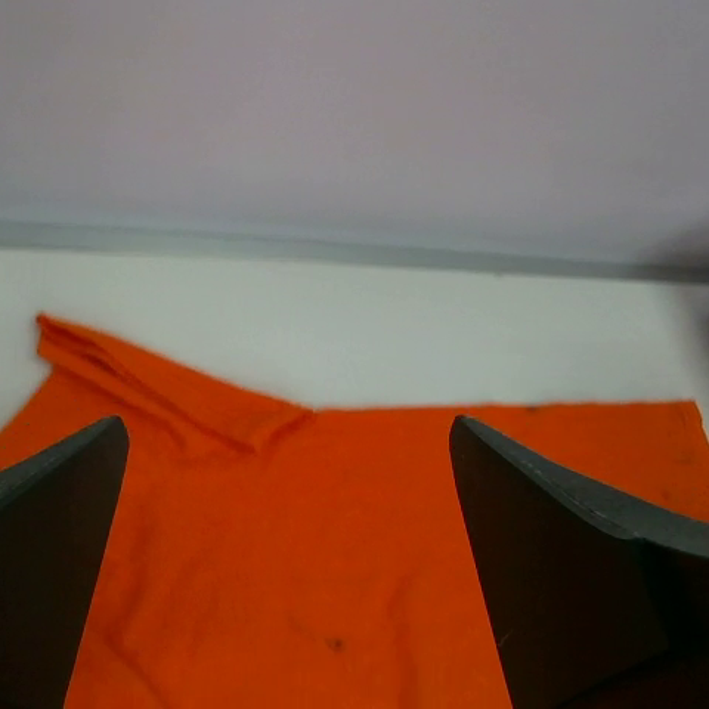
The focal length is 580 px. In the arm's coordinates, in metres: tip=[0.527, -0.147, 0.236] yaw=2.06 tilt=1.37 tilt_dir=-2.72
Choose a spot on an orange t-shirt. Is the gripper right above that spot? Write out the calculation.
Orange t-shirt: pixel (287, 567)
Going straight down, the gripper lands at: (185, 557)
Gap right in the image: about 0.062 m
Gap up in the image: about -0.003 m
Image right, in the arm's axes = (cos(yaw), sin(yaw)) = (cos(2.06), sin(2.06)) = (-0.470, 0.883)
Image up, in the arm's axes = (-sin(yaw), cos(yaw)) = (-0.883, -0.470)
Move = gap right * image right + gap up * image up = 0.062 * (-0.470, 0.883) + (-0.003) * (-0.883, -0.470) = (-0.026, 0.056) m
Goal = tip + move = (0.527, -0.147) + (-0.026, 0.056) = (0.501, -0.091) m
Distance to move = sqrt((-0.026)^2 + 0.056^2) = 0.062 m
Lined up (within 0.02 m)? 0.062 >= 0.02, so no
